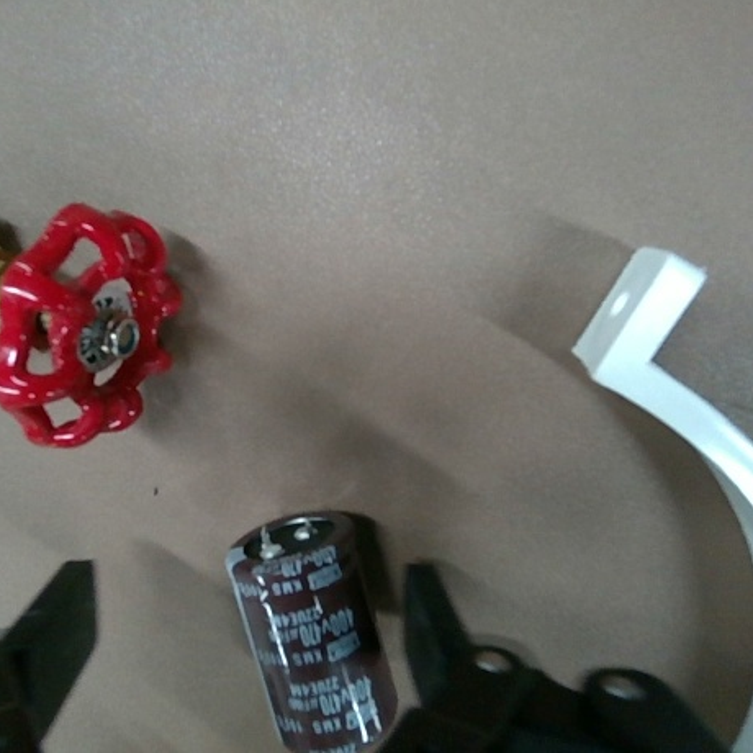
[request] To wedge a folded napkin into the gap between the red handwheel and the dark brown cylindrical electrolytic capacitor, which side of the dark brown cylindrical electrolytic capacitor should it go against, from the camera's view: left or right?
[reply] Left
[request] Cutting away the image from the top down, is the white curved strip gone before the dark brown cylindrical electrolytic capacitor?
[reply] Yes
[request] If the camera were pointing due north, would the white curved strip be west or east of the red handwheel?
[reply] East
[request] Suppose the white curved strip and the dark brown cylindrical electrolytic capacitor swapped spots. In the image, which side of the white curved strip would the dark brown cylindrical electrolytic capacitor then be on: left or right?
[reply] Right
